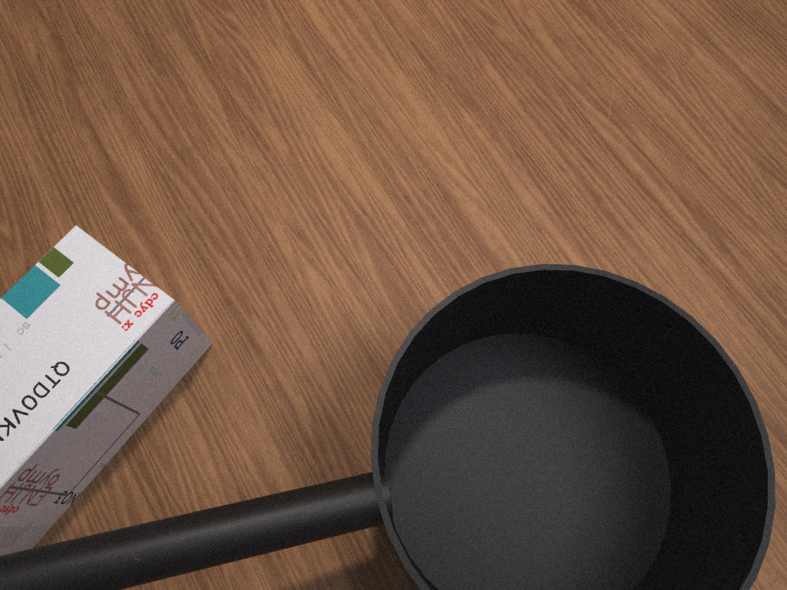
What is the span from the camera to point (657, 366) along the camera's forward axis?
0.333 metres

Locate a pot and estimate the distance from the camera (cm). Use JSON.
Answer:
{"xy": [511, 458], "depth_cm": 35.6}

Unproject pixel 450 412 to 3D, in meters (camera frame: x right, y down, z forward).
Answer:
(0.033, 0.068, 0.365)

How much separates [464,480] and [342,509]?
11.3 cm

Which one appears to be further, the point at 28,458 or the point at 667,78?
the point at 667,78

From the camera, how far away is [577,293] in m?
0.320

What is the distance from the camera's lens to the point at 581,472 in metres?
0.353

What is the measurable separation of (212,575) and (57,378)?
0.132m

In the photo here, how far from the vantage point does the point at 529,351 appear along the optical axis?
1.241 ft

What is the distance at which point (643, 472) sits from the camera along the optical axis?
354mm

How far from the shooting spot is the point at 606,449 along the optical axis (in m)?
0.358

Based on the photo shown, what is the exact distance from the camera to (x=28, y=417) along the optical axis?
29.1 centimetres

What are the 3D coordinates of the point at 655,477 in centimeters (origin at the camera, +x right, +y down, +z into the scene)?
(14.5, 10.1, 35.3)

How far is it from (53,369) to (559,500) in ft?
0.877

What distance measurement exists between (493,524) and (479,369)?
8.6 centimetres

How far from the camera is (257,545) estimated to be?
24.8cm

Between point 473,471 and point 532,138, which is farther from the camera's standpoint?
point 532,138

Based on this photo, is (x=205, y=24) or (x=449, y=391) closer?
(x=449, y=391)
